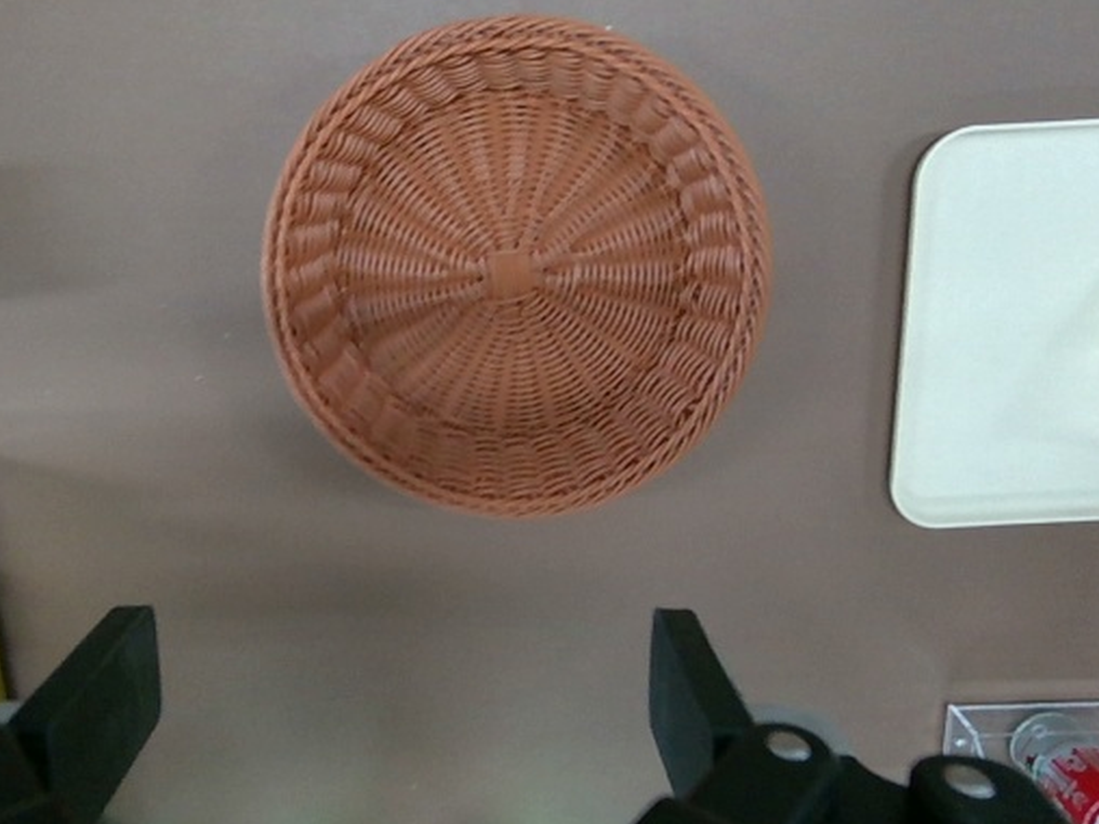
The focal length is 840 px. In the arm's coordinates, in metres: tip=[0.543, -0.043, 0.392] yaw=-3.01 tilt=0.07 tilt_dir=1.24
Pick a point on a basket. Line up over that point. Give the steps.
Basket: at (518, 234)
Spot straight below the gripper: (469, 299)
Error right in the picture: about 0.032 m
Error up in the picture: about 0.041 m
Picture right, in the arm's axes = (cos(yaw), sin(yaw)) = (cos(-3.01), sin(-3.01)) = (-0.991, -0.131)
Picture up, in the arm's axes = (-sin(yaw), cos(yaw)) = (0.131, -0.991)
Move = error right * picture right + error up * picture up = 0.032 * (-0.991, -0.131) + 0.041 * (0.131, -0.991) = (-0.026, -0.045) m
Goal = tip + move = (0.543, -0.043) + (-0.026, -0.045) = (0.517, -0.088) m
Length of the move = sqrt((-0.026)^2 + (-0.045)^2) = 0.052 m
Lined up before the move (within 0.02 m)? 0.052 >= 0.02, so no
